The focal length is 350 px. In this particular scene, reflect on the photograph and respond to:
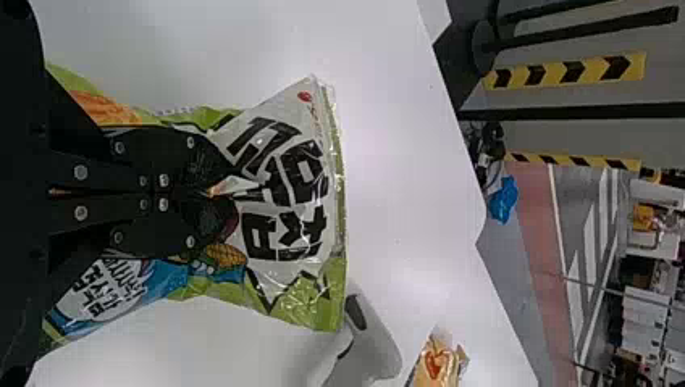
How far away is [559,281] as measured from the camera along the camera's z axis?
14.889ft

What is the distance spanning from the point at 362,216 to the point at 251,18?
239 mm

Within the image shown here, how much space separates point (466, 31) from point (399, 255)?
76.21 inches

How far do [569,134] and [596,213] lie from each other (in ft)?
15.29

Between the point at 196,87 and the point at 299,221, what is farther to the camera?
the point at 196,87

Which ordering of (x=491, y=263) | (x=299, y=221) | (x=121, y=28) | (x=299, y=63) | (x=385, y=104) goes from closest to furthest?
(x=299, y=221) < (x=121, y=28) < (x=299, y=63) < (x=385, y=104) < (x=491, y=263)

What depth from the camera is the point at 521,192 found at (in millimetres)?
3024

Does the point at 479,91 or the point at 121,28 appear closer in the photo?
the point at 121,28

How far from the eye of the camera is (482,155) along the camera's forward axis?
2248 mm

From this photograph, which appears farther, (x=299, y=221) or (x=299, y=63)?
(x=299, y=63)

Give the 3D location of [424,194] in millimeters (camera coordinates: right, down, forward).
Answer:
(118, 4, 508)

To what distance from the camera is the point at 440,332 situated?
2.313ft

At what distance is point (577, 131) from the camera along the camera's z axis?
209.6 cm

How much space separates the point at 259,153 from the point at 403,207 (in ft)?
1.01

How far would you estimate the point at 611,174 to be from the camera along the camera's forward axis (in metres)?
6.23

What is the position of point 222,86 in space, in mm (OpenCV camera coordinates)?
(-96, -84, 277)

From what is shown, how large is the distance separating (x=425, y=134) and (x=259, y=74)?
0.881 feet

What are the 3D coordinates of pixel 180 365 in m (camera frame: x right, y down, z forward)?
(-0.131, 0.141, 0.281)

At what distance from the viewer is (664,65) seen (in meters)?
1.65

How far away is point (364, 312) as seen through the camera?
15.27 inches

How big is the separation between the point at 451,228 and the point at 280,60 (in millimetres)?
400

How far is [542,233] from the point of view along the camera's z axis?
3656 mm

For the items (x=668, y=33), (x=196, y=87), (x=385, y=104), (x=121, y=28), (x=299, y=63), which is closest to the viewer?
(x=121, y=28)
